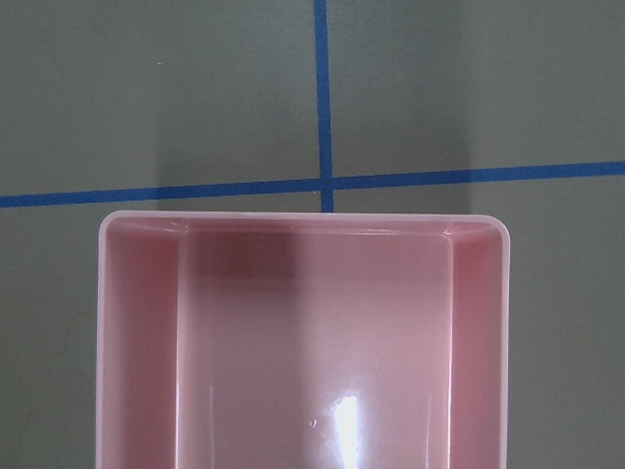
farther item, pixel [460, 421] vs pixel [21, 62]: pixel [21, 62]
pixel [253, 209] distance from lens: 38 centimetres
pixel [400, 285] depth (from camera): 37 centimetres
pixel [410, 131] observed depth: 37 centimetres
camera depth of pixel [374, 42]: 37 centimetres
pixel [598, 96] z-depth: 35 centimetres
